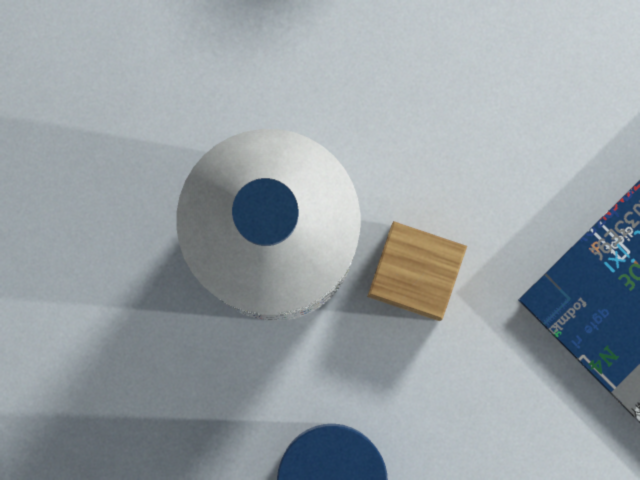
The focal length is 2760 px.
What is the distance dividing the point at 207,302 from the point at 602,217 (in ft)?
0.743

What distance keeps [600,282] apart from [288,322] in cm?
17.5

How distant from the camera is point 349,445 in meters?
1.480

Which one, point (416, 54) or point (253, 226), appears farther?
point (416, 54)

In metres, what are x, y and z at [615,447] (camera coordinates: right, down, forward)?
(0.165, 0.116, 1.544)

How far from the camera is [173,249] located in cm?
154.9

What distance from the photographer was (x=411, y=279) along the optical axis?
150.6 cm

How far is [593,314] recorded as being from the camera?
1533mm

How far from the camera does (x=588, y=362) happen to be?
5.025 feet

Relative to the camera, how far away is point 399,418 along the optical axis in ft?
5.068

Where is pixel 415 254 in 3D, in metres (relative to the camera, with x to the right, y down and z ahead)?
(0.052, 0.008, 1.506)

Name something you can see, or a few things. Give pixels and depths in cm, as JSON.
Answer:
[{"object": "bottle", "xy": [269, 223], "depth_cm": 123.8}]

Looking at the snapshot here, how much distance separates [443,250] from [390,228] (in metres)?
0.038

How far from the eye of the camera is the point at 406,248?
4.942ft

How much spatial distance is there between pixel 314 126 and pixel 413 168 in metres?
0.060

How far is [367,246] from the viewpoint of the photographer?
1.549 meters

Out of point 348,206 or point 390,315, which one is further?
point 390,315
